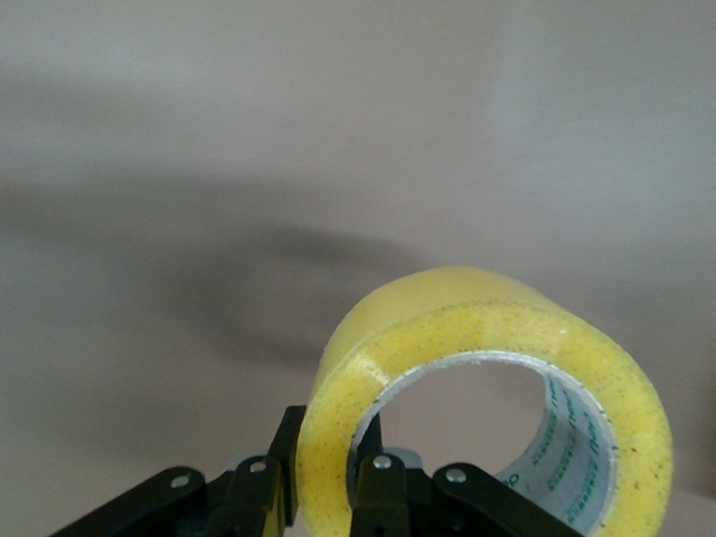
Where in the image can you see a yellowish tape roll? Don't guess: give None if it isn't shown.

[492, 379]

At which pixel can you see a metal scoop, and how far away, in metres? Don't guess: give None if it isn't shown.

None

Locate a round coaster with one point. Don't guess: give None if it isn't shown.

None

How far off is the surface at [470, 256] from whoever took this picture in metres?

around 0.325 meters

